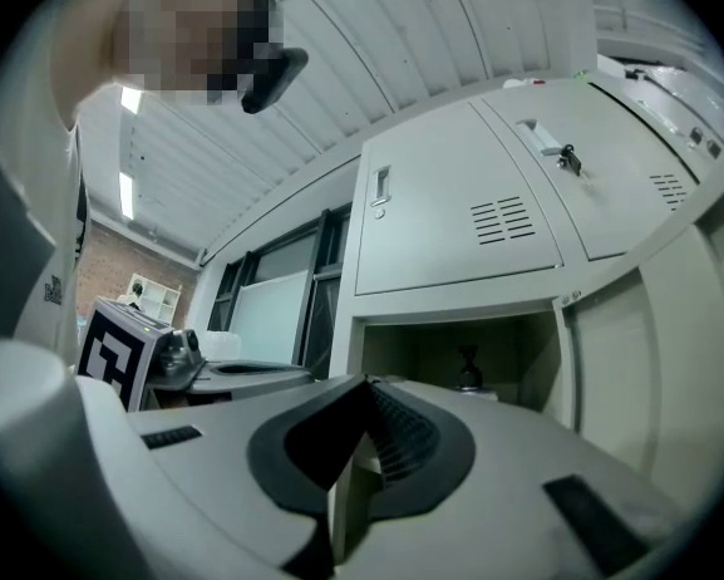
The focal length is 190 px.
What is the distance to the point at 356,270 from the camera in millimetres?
291

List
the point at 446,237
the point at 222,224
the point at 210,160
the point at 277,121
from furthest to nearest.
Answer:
1. the point at 222,224
2. the point at 210,160
3. the point at 277,121
4. the point at 446,237

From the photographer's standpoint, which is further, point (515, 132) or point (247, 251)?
point (247, 251)

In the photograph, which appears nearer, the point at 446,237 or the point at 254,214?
the point at 446,237

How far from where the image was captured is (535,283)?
15.1 cm

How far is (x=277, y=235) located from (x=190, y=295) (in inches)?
112.15

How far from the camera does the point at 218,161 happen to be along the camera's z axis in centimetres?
141.7

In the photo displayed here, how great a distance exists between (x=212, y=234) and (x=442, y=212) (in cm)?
376.6

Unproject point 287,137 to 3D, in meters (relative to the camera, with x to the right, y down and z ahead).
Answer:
(-0.640, -1.289, 1.281)

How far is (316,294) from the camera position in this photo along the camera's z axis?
1419mm

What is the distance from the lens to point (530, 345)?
299 millimetres

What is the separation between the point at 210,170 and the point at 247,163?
19.72 inches

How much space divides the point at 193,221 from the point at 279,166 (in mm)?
2063

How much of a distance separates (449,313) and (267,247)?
2693 millimetres

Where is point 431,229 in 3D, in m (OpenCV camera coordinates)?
(0.094, -0.082, 0.240)

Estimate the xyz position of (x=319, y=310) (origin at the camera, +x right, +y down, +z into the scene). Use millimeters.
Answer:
(-322, 157, 1411)

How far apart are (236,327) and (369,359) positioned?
254.3cm

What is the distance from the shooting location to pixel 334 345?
0.27 meters

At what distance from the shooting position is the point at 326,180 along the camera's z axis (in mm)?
1422

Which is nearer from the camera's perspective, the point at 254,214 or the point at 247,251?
the point at 254,214

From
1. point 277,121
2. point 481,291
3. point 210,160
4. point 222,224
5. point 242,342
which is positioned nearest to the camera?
point 481,291

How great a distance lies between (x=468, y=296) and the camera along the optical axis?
189 mm

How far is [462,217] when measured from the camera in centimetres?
21.8
